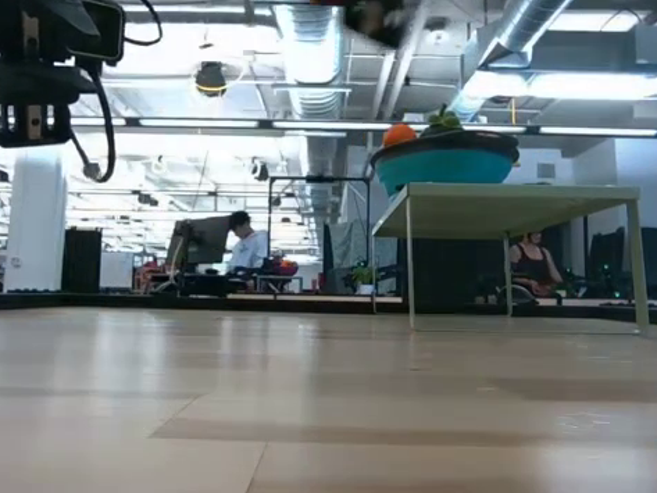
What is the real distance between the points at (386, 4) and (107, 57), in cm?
23.9
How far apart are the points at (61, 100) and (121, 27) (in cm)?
8.3
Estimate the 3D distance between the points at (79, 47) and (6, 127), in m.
0.09
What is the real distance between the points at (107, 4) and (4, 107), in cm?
11.5
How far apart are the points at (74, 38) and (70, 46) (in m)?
0.008
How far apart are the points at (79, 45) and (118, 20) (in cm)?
3.8
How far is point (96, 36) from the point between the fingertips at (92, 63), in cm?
1.7
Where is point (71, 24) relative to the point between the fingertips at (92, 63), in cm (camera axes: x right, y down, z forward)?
-0.6, -1.9, -1.3
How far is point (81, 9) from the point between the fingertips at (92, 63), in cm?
3.6
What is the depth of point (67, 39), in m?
0.37
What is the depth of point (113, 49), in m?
0.39
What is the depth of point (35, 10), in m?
0.28
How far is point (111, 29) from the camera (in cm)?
37.8
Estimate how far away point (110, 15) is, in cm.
37.2
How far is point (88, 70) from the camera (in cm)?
39.2
